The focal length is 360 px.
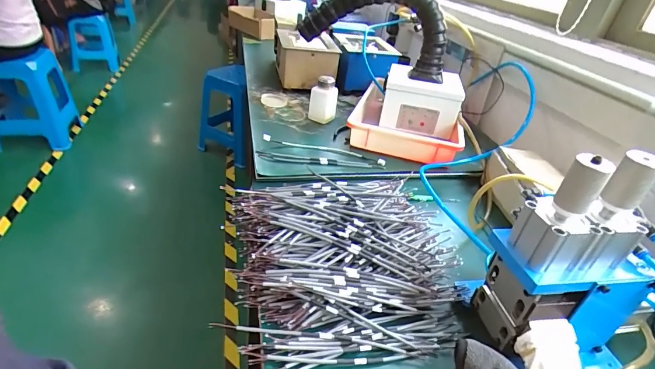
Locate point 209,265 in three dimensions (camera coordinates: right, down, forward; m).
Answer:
(-0.530, 0.367, 1.633)

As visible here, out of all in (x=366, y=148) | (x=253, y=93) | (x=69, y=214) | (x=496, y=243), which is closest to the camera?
(x=496, y=243)

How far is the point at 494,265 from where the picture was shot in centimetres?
43.1

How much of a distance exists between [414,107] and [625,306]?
0.546 m

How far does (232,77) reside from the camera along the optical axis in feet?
6.282

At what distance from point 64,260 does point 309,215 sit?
1.677 m

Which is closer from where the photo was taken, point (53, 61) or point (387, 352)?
point (387, 352)

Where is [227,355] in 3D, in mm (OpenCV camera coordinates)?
(-323, 551, 1168)

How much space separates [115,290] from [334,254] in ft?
5.180

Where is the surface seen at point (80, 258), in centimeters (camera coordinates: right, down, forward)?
(-114.2, 34.1, 167.3)

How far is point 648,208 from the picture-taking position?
591 millimetres

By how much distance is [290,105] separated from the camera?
954 mm

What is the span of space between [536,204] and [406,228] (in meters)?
0.189

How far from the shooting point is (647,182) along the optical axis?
12.85 inches

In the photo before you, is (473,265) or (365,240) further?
(473,265)

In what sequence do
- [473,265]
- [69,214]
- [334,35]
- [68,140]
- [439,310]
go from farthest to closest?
[68,140] → [69,214] → [334,35] → [473,265] → [439,310]

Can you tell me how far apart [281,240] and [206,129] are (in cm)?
177.5

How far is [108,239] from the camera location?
173.9cm

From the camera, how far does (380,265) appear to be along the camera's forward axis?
480 mm

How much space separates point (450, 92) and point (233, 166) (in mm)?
1441

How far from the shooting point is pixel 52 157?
1872 mm

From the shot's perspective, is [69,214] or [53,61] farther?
[53,61]

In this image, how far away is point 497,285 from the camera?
435 mm
